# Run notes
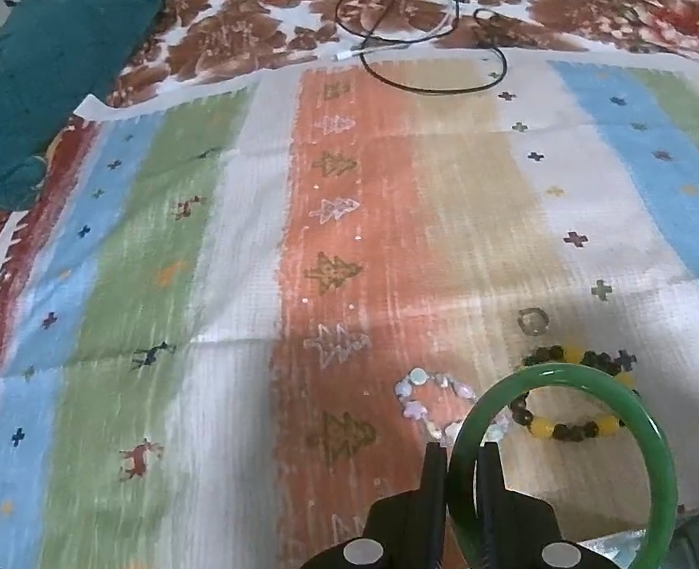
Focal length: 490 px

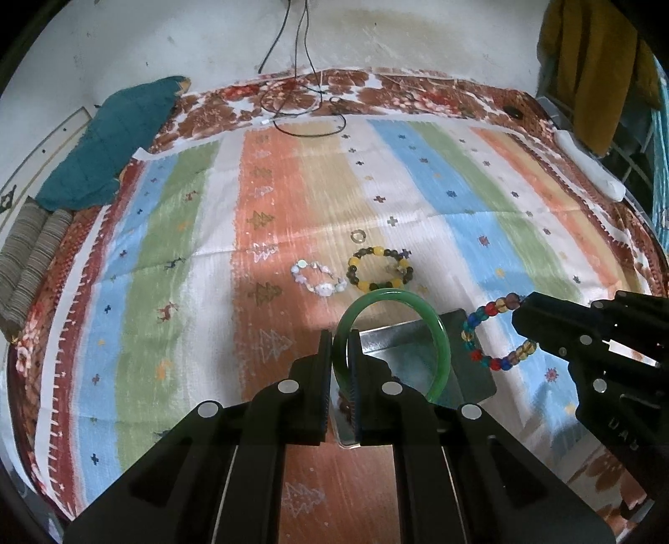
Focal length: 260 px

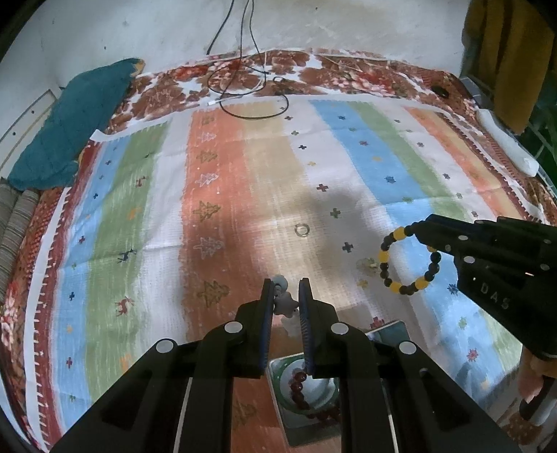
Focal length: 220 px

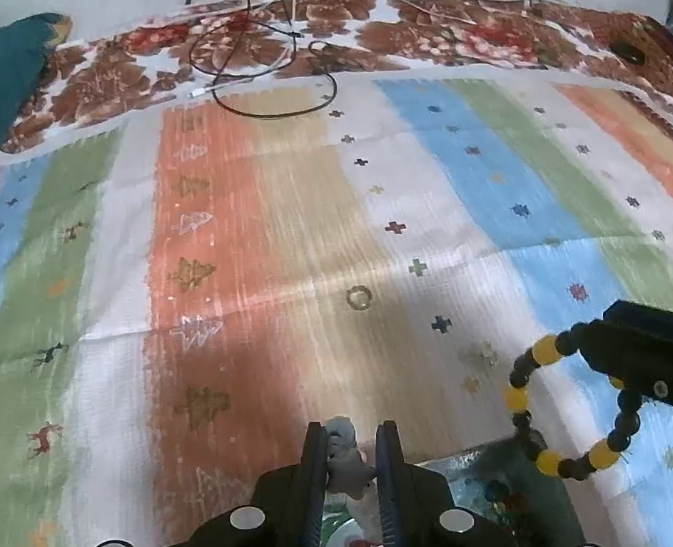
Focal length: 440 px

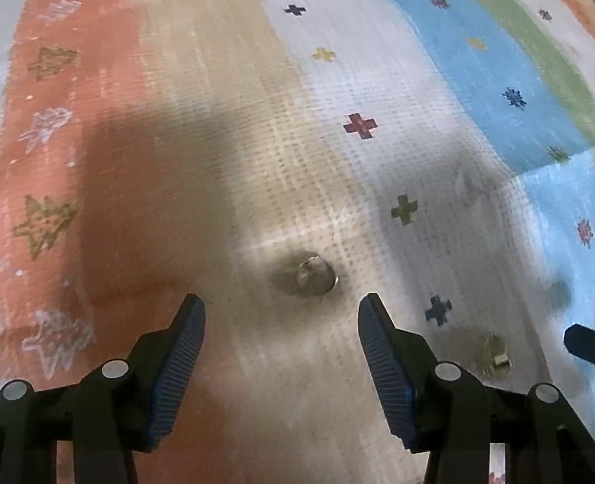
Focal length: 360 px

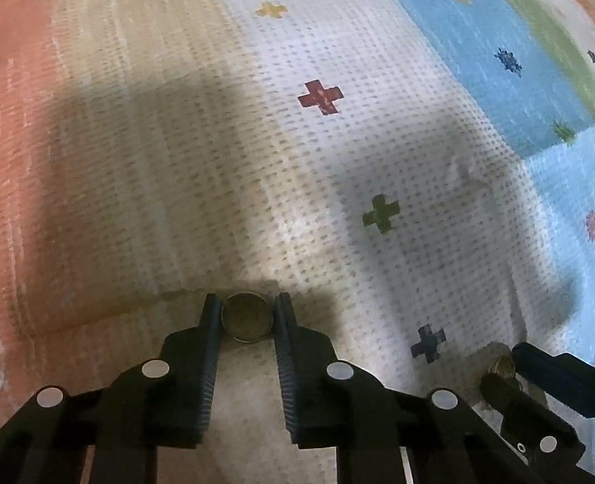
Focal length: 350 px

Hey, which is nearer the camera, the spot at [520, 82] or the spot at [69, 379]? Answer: the spot at [69, 379]
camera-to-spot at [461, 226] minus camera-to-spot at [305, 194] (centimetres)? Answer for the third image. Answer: -23.4 cm
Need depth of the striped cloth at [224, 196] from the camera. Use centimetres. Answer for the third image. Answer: 35.1 cm
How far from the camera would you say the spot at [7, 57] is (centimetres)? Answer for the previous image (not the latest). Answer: 19.0 cm
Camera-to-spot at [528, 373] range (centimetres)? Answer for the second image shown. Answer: 23.6 cm
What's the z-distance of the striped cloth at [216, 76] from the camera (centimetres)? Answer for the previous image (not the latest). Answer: 20.1 cm
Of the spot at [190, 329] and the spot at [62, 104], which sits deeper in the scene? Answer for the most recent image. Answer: the spot at [62, 104]
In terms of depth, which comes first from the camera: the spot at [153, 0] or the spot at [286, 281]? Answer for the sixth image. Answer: the spot at [286, 281]
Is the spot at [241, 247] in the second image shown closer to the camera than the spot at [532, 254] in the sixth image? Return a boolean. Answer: false
